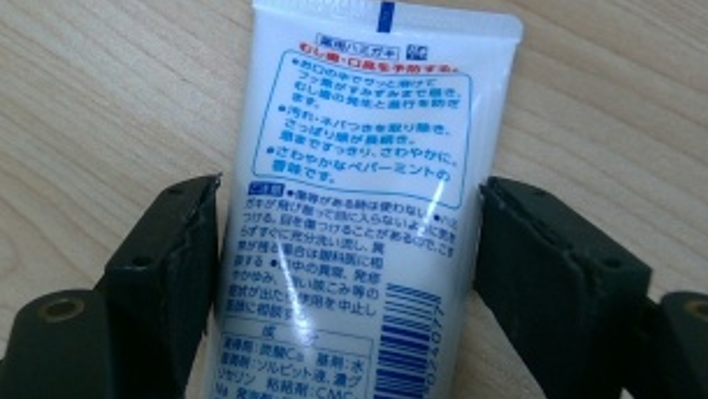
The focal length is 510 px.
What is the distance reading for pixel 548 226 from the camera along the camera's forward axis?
78mm

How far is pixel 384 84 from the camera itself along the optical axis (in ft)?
0.301

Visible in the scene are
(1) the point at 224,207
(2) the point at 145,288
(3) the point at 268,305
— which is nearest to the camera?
(2) the point at 145,288

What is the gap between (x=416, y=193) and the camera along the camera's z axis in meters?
0.084

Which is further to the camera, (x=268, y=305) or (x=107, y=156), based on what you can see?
(x=107, y=156)

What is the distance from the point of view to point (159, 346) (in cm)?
6.7

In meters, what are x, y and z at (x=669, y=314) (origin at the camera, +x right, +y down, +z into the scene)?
(0.040, 0.014, 0.068)

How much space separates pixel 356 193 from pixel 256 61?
3.3 cm

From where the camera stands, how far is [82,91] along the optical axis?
11.5 cm

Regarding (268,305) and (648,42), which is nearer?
(268,305)

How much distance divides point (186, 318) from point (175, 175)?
4.9 cm

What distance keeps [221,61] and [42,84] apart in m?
0.044

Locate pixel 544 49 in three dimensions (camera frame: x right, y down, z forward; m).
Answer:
(0.045, -0.036, 0.124)

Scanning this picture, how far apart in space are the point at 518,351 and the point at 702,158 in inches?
2.88

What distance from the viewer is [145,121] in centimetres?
11.5

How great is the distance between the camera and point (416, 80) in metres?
0.092

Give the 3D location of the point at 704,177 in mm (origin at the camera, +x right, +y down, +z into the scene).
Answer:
(79, -5, 122)

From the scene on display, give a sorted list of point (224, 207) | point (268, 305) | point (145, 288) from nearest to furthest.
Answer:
1. point (145, 288)
2. point (268, 305)
3. point (224, 207)

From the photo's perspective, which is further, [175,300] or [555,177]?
[555,177]

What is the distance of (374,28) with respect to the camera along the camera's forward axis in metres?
0.097

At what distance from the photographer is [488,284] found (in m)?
0.092

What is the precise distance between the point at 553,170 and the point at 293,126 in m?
0.065
